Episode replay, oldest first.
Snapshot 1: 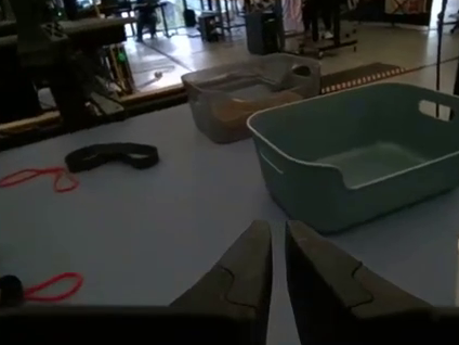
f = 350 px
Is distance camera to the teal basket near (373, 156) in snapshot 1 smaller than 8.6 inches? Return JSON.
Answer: {"estimate": false}
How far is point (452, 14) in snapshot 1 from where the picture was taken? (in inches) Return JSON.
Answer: {"estimate_in": 186.2}
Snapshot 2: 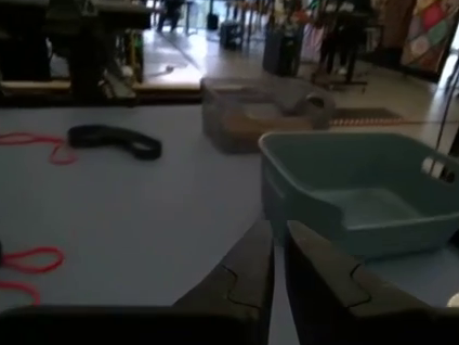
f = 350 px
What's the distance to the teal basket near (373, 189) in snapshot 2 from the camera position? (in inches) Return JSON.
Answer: {"estimate_in": 17.1}
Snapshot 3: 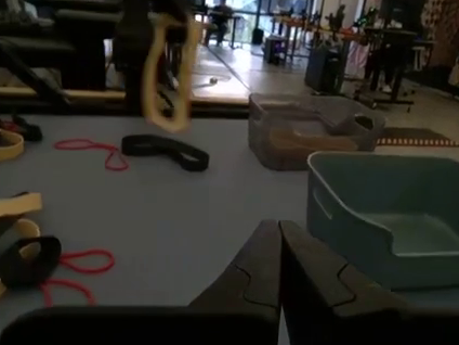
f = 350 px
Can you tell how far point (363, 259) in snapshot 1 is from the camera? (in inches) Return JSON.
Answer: {"estimate_in": 10.9}
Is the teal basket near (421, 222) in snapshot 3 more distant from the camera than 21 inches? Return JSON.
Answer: {"estimate": false}
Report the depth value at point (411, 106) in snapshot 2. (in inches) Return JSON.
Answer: {"estimate_in": 163.1}
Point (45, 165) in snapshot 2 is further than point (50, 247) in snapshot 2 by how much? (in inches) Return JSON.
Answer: {"estimate_in": 5.2}
